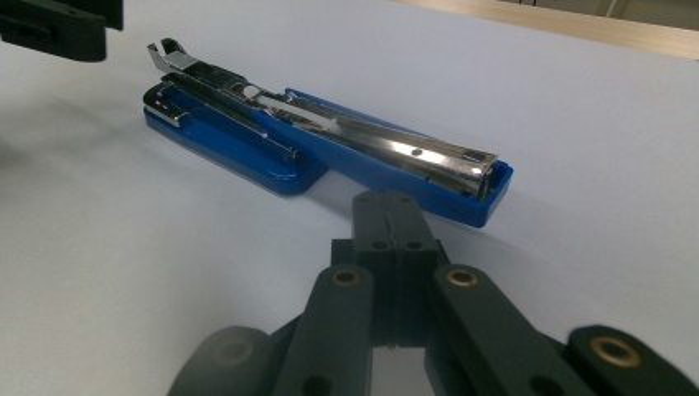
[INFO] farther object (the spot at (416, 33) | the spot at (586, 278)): the spot at (416, 33)
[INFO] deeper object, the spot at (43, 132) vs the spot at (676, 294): the spot at (43, 132)
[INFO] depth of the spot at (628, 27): 30.4 cm
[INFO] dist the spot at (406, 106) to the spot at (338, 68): 6.7 cm
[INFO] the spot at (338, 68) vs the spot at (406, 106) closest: the spot at (406, 106)
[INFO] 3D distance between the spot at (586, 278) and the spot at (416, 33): 21.8 cm
